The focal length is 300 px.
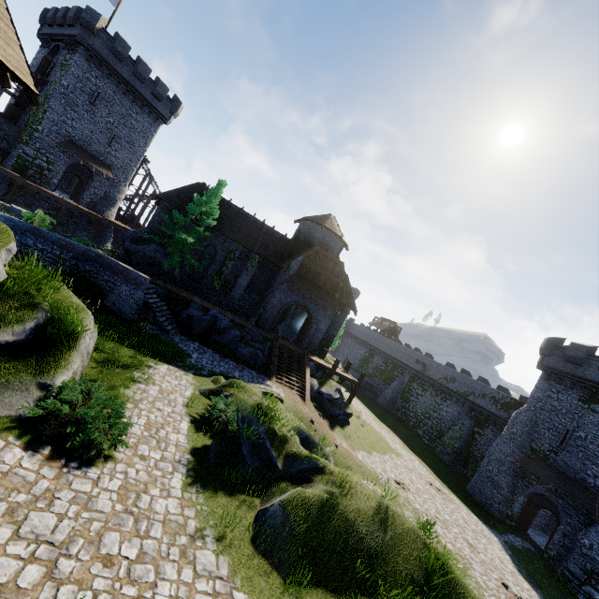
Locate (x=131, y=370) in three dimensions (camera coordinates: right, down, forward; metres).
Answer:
(-6.66, 2.80, 11.88)

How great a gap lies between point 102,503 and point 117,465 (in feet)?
3.75

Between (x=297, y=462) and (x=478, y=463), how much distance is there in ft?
110

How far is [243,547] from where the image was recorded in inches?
243

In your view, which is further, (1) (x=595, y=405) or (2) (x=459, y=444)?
(2) (x=459, y=444)

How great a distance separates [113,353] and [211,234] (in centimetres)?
1710

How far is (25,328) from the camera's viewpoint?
6.84 metres

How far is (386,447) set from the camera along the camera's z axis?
2730 cm

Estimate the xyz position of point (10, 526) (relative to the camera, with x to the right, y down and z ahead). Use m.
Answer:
(-4.21, 3.31, 4.36)

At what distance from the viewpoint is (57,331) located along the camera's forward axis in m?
7.23

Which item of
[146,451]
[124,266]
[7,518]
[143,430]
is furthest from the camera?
[124,266]

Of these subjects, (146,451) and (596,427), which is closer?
(146,451)

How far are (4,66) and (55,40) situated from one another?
108 feet

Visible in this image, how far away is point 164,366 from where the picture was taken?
14062mm

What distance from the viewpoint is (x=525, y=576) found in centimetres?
1841

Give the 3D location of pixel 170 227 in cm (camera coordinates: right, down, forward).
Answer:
(-1038, -577, 2416)

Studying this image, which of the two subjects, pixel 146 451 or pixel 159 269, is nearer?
pixel 146 451

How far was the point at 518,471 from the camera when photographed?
26.7 m

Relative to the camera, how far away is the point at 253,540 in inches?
254

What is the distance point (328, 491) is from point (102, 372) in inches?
351

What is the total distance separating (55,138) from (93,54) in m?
9.01

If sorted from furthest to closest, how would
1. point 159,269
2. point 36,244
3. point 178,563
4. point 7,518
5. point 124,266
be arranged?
point 159,269, point 124,266, point 36,244, point 178,563, point 7,518

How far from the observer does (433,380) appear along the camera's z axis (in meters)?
42.7
